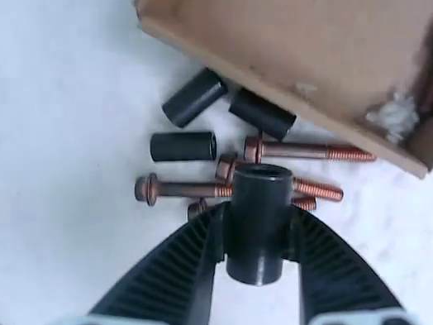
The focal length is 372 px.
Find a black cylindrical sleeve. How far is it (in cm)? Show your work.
Pixel: (259, 240)
Edge pixels: (232, 220), (287, 228)
Size in pixels = √((287 - 232)² + (228 - 220)²) = 56 px
Real size ≈ 1.9 cm
Depth = focal length · real size / size in pixels = 372 · 1.9 / 56 = 12.6 cm
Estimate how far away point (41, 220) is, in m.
0.23
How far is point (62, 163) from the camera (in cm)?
22.4
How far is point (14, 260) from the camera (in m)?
0.24
